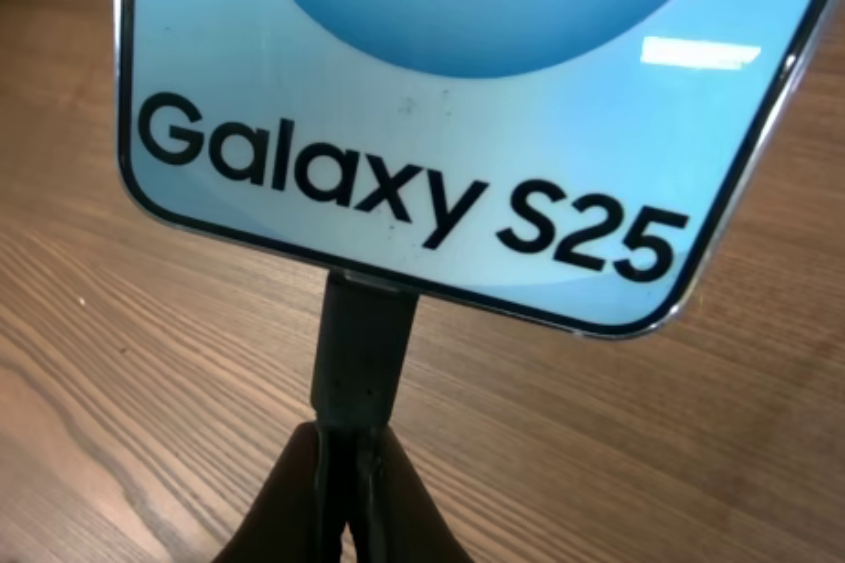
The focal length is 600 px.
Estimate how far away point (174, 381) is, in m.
0.43
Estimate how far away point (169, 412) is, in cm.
41.9
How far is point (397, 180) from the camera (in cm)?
6.4
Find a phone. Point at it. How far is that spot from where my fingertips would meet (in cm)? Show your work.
Where the fingertips would meet: at (344, 450), depth ≈ 9.5 cm
Phone: at (454, 94), depth ≈ 6.0 cm
Ahead = object depth − fingertip depth = 6.0 − 9.5 = -3.5 cm
Right of the fingertips ≈ 1.1 cm
Down from the fingertips ≈ -4.9 cm
Total distance = √(ahead² + right² + down²) = √((-3.5)² + 1.1² + (-4.9)²) = 6.1 cm
